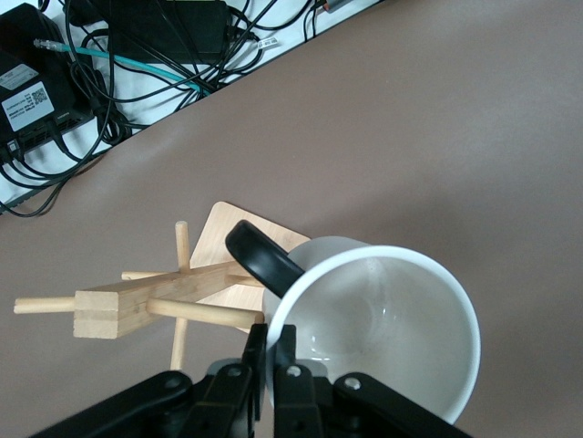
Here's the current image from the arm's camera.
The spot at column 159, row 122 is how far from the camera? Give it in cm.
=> 55.2 cm
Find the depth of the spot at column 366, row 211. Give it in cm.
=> 51.5 cm
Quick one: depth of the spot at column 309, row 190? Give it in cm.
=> 52.5 cm
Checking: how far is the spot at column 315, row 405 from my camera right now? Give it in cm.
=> 9.4 cm
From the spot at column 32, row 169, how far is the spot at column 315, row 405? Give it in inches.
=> 24.7 in
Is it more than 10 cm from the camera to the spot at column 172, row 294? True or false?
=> true
